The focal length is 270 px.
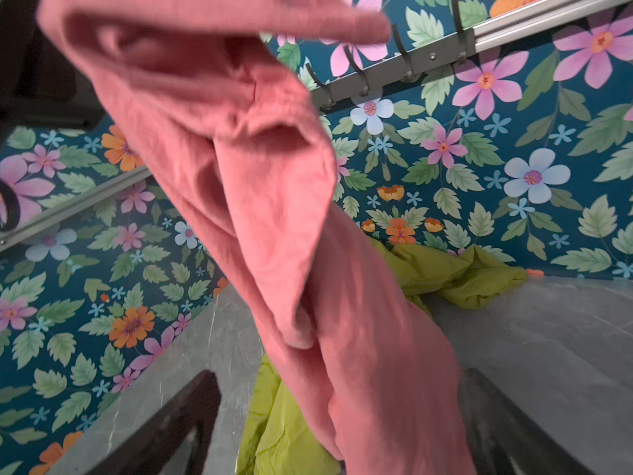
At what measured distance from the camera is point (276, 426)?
0.348 m

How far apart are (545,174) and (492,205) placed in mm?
90

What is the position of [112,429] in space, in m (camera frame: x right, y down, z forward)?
(-0.425, 0.374, 0.601)

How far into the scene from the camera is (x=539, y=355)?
14.49 inches

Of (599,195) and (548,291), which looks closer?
(599,195)

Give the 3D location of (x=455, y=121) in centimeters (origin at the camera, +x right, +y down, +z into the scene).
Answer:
(23.4, -18.3, 42.4)

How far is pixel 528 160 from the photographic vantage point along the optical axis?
39.7cm

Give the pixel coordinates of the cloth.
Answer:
(268,206)

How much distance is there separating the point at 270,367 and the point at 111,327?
1.790 feet

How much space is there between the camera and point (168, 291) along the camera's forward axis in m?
0.826

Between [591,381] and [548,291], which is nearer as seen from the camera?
[591,381]

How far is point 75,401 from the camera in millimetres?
674

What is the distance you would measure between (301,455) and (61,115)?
12.73 inches

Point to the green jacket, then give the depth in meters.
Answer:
(466,271), 0.503 meters

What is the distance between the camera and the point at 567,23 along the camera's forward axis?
27.4 cm

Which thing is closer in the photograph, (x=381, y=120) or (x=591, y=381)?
(x=591, y=381)

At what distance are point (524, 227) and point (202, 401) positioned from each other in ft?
1.828

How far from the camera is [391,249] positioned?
644 millimetres

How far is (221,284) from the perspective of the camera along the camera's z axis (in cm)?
96.0
